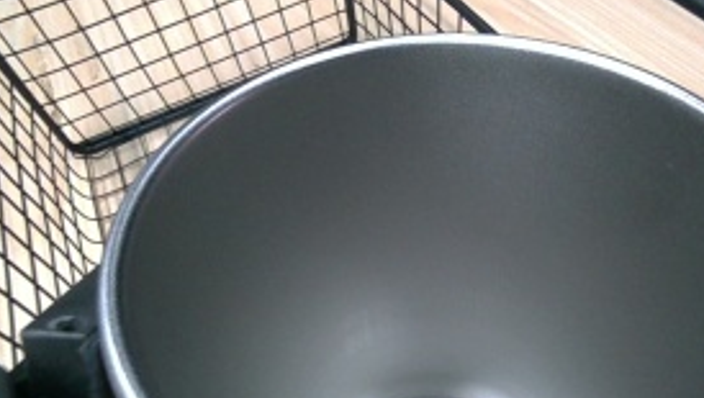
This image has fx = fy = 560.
Query: Camera distance of point (551, 52)? Answer in centimeters. Answer in a sentence.
Result: The photo places point (551, 52) at a depth of 8.3 centimeters.
Query: Where along the depth axis is point (263, 145), counting from the camera? Answer in centimeters. Answer in a sentence.
Result: The scene depth at point (263, 145) is 8.6 centimeters.
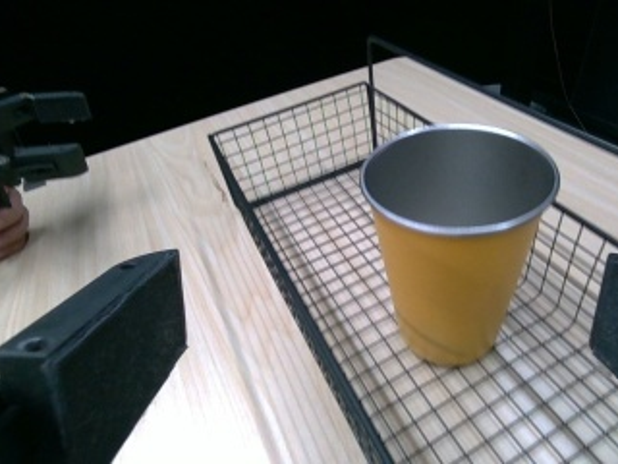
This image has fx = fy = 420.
Query: Camera distance of point (147, 184)? Answer in centimeters. Answer in a sentence.
Result: The photo places point (147, 184) at a depth of 45.5 centimeters.
Query: Where along the depth axis is point (394, 173), counting from the camera? Answer in centimeters. Answer in a sentence.
Result: The scene depth at point (394, 173) is 22.0 centimeters.
